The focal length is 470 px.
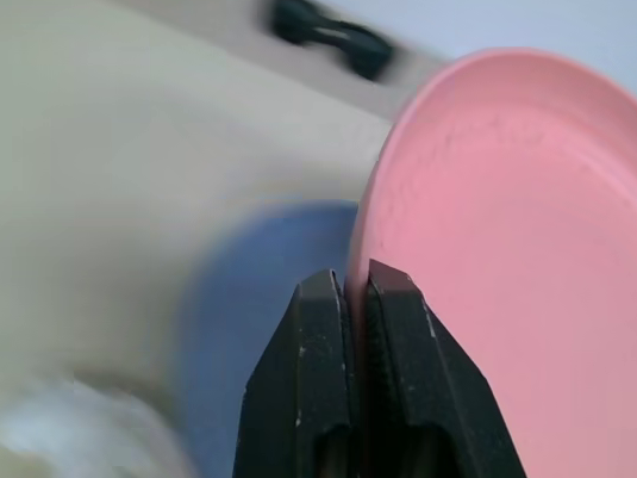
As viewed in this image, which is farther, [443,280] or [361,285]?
[443,280]

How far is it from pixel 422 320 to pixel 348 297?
17mm

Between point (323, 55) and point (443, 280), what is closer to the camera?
point (443, 280)

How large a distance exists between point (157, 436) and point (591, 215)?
0.174 m

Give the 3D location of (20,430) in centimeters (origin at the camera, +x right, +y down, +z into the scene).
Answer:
(-10.7, 6.9, 16.0)

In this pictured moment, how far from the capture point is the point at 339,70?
1.480ft

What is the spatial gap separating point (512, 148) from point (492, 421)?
12.9 cm

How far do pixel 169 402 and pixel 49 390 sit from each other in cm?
4.4

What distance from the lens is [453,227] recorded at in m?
0.139

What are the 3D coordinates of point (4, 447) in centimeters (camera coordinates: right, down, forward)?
(-11.0, 7.3, 15.6)

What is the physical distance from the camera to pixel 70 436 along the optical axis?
15.4cm

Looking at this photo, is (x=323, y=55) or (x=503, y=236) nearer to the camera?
(x=503, y=236)

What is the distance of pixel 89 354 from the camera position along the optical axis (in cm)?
18.7

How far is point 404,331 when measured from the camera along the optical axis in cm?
7.0

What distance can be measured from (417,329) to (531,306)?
0.287 ft

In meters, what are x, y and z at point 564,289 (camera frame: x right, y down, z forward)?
(0.080, 0.016, 0.156)

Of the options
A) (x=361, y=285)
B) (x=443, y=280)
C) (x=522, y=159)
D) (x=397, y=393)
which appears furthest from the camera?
(x=522, y=159)

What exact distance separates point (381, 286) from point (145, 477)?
4.36 inches

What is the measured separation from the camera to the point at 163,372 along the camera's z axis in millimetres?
191

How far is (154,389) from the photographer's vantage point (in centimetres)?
18.5

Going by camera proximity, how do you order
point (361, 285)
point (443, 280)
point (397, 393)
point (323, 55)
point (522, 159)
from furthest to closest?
point (323, 55) → point (522, 159) → point (443, 280) → point (361, 285) → point (397, 393)

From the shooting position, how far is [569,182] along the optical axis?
0.592ft

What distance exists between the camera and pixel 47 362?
17.9 cm
